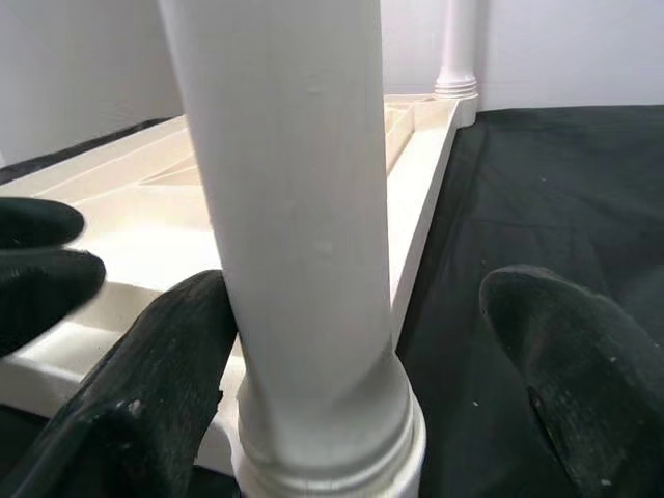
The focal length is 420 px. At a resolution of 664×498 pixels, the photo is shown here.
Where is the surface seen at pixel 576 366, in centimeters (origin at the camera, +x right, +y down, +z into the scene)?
(4.0, 2.0, 6.9)

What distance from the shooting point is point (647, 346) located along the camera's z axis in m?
0.062

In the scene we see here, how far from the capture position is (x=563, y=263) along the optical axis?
0.727 feet

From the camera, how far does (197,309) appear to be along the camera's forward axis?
0.074 metres

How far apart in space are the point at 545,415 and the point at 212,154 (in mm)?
73

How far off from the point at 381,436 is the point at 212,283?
47 mm

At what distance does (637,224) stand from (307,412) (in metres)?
0.245

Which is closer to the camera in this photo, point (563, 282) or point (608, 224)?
point (563, 282)

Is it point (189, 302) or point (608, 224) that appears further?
point (608, 224)

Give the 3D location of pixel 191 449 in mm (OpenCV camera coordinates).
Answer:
(-23, 33, 68)

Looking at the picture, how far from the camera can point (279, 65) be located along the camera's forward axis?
6.4 cm

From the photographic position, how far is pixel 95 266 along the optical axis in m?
0.130

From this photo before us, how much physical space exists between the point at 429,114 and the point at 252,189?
457mm

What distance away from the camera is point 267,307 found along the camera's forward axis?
7.8 centimetres

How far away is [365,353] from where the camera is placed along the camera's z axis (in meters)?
0.086

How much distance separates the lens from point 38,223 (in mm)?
170

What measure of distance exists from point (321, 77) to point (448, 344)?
138 mm

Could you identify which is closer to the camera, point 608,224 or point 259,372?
point 259,372

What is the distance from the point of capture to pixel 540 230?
25.5 cm

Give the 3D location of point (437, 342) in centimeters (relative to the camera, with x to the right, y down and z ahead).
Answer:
(4.4, 4.2, 17.7)

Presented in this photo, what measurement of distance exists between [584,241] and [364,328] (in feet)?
0.672
